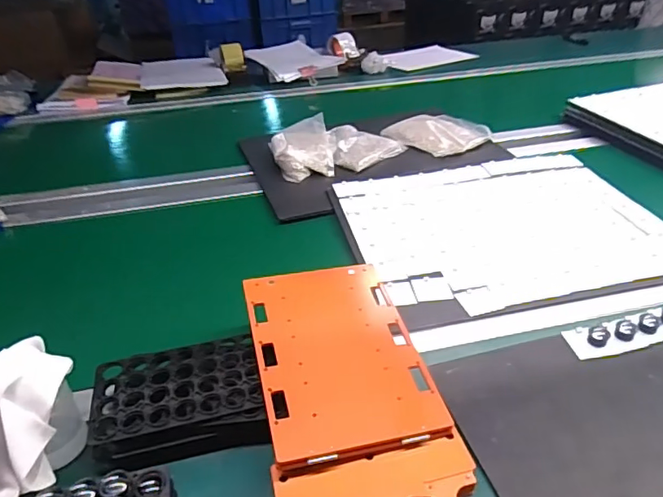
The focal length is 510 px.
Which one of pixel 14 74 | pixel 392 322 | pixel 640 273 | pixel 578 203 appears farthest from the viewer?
pixel 14 74

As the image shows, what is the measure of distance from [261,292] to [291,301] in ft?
0.123

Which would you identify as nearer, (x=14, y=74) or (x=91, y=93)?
(x=91, y=93)

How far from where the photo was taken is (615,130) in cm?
99.8

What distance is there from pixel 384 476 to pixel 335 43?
1.375m

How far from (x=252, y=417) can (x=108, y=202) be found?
0.603 meters

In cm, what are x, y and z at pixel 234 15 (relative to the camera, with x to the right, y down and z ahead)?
(-46.1, -111.2, 245.9)

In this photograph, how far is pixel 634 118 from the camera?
103.1 centimetres

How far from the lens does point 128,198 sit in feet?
3.069

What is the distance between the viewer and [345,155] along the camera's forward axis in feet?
3.203

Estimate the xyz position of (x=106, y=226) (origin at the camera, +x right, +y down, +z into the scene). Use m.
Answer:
(-0.375, -0.037, 0.856)

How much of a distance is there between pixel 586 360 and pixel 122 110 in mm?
1236

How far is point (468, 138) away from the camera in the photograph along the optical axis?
1.029 metres

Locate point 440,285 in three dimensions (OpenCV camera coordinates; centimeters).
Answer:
(14.4, 4.9, 67.9)

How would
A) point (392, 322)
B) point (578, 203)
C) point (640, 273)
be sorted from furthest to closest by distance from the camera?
point (578, 203) → point (640, 273) → point (392, 322)

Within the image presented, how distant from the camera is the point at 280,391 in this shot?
0.479 metres

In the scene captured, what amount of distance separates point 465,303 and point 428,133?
0.479 m

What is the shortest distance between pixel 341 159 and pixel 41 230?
20.90 inches

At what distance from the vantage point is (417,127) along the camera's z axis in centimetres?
105.1

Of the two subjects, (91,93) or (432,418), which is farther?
(91,93)

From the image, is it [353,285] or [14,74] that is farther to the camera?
[14,74]

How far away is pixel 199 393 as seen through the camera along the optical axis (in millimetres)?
501

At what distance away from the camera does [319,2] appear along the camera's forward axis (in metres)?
2.468
